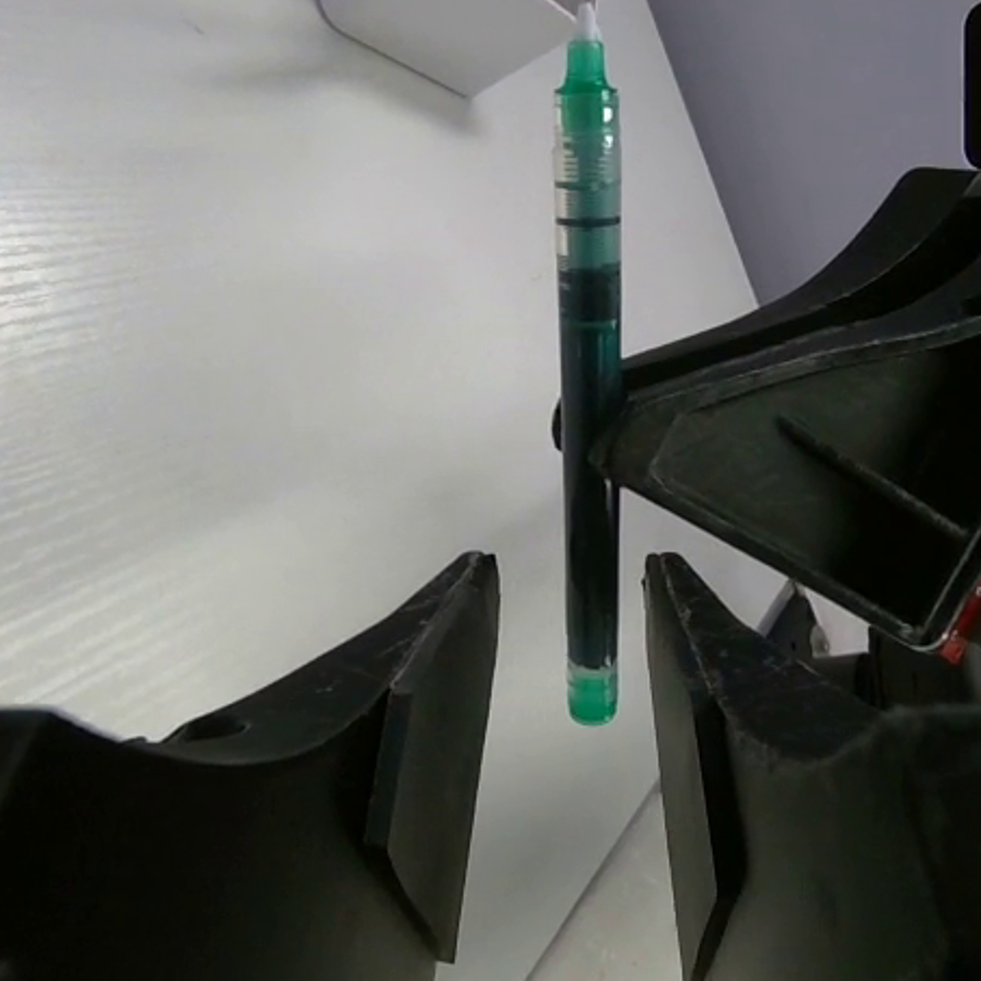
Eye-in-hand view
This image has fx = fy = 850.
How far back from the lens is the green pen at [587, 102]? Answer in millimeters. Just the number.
119

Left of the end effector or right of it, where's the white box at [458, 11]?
left

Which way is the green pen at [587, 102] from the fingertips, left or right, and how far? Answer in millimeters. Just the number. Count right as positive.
4

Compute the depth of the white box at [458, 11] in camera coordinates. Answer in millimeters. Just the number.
338

